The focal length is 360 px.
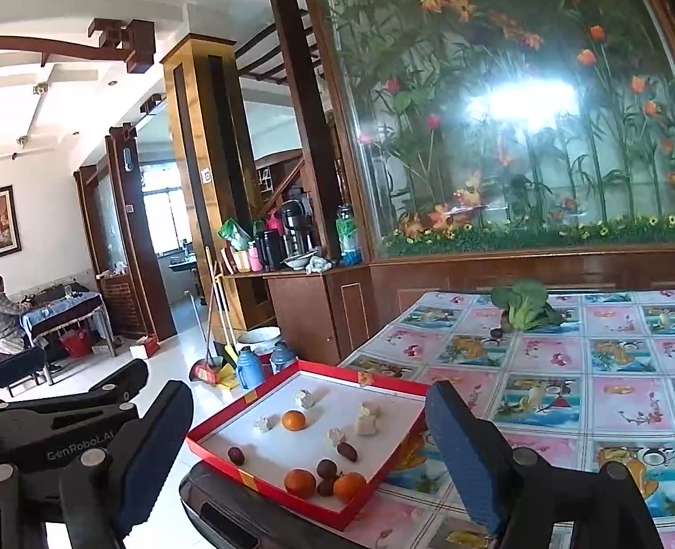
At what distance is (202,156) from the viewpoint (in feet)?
7.007

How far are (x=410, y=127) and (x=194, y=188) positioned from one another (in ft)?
4.952

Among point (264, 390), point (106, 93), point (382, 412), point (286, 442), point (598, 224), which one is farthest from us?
point (106, 93)

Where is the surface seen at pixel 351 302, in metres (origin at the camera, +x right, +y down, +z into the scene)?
(0.073, 0.142, 1.791)

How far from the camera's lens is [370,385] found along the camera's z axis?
1.715 feet

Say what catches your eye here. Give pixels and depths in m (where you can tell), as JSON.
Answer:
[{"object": "tabletop", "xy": [658, 360]}, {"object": "red-rimmed tray", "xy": [221, 426], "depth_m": 0.455}]

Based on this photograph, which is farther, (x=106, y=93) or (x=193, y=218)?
(x=106, y=93)

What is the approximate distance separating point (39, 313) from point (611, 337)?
12.810ft

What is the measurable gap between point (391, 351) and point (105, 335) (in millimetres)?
3595

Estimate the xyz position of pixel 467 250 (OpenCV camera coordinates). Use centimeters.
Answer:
(58.9, -10.9, 153.0)

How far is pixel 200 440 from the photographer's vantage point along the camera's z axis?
16.62 inches

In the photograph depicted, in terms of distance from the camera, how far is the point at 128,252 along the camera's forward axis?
3.311 meters

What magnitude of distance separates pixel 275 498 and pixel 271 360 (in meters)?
1.593

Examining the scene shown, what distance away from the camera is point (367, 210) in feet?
5.756

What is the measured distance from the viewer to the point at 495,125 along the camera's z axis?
1343 millimetres

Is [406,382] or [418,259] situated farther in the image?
[418,259]

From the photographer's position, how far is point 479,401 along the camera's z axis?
45.0 cm

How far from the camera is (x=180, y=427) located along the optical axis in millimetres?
97
